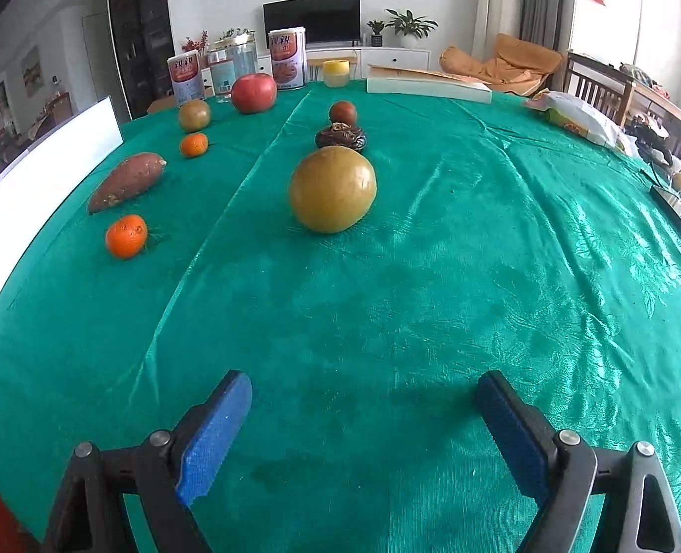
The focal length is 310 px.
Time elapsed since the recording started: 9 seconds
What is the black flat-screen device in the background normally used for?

Watching programmes and videos

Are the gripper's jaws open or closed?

Open

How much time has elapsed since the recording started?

9 seconds

Is the point located at x=427, y=84 farther from the camera than the large yellow-green fruit located at x=333, y=188, or is it the other way around?

the point located at x=427, y=84

distance camera the dark wrinkled fruit located at x=340, y=138

Roughly 24.1cm.

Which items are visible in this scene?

The scene shows assorted fruits, a sweet potato, cans, a glass jar and a small yellow-lidded container on a green cloth, with a television, potted plants and a brown chair behind.

